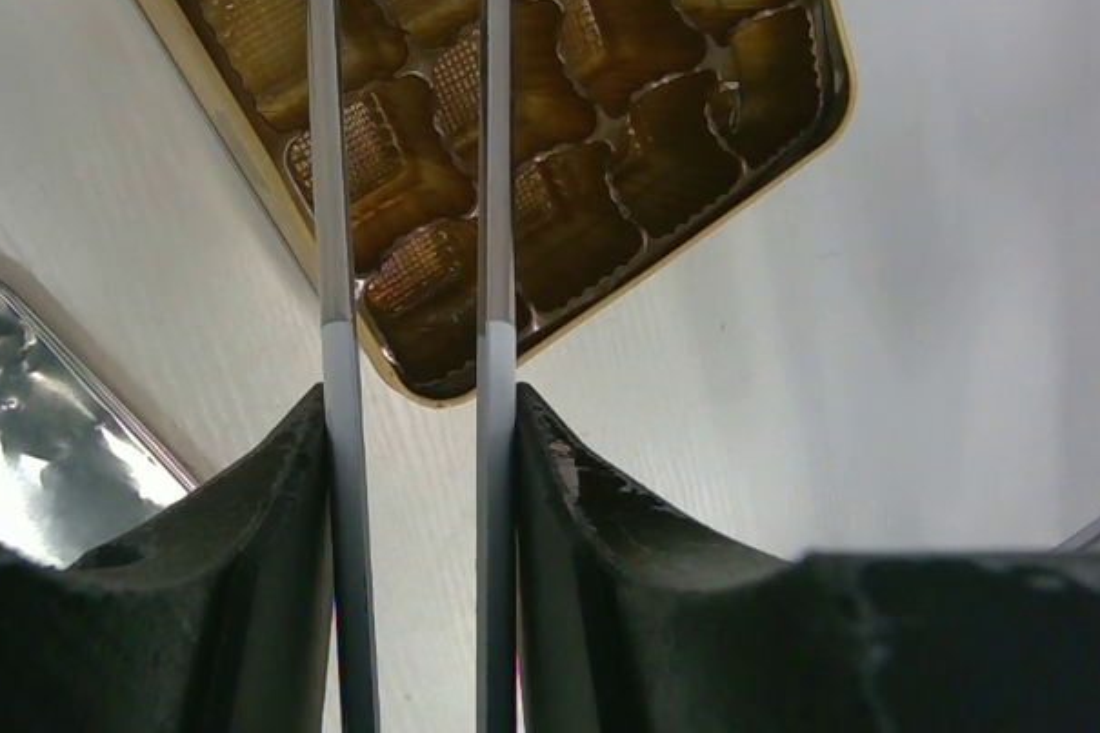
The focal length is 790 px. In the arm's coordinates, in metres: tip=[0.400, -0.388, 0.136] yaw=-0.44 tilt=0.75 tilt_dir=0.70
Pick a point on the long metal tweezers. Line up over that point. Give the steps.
Long metal tweezers: pixel (344, 468)
Spot straight below the gripper: (291, 284)
Gap right in the image ≈ -0.022 m, ignoring height (the point only appears right of the landing spot because of the viewpoint)
Gap up in the image ≈ 0.000 m
Image right, in the arm's axes = (cos(yaw), sin(yaw)) = (cos(-0.44), sin(-0.44)) = (0.905, -0.426)
Image up, in the arm's axes = (-sin(yaw), cos(yaw)) = (0.426, 0.905)
Move = gap right · image right + gap up · image up = -0.022 · (0.905, -0.426) + 0.000 · (0.426, 0.905) = (-0.020, 0.009) m
Target = tip + move = (0.400, -0.388) + (-0.020, 0.009) = (0.380, -0.379) m
Length of the move = √((-0.020)² + 0.009²) = 0.022 m
Lined up to begin with (within 0.02 m)? 0.022 ≥ 0.02, so no
